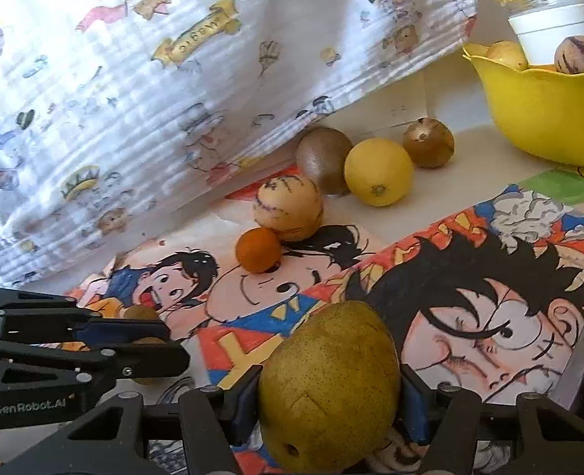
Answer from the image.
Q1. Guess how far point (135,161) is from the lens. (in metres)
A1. 0.267 metres

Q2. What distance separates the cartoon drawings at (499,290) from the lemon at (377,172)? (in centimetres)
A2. 12.7 centimetres

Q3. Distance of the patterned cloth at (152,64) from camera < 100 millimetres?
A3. no

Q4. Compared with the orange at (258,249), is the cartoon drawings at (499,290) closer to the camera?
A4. yes

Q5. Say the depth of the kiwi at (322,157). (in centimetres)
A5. 31.3 centimetres

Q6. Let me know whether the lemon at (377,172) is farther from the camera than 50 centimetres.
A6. no

